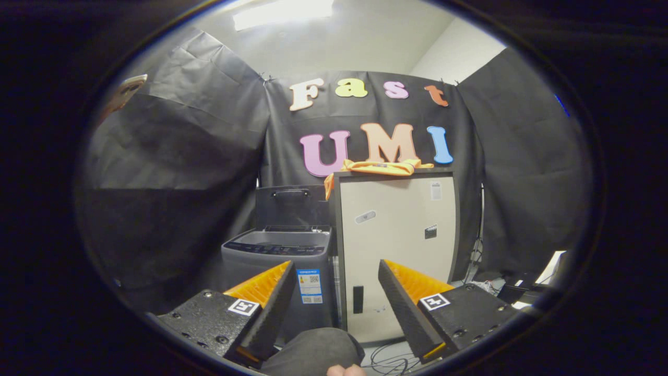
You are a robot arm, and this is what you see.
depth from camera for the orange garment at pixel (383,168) about 16.0 inches
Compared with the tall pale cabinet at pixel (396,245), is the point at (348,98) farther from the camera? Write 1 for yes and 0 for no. 1
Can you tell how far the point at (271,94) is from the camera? about 38.5 inches
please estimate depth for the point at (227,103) about 24.1 inches
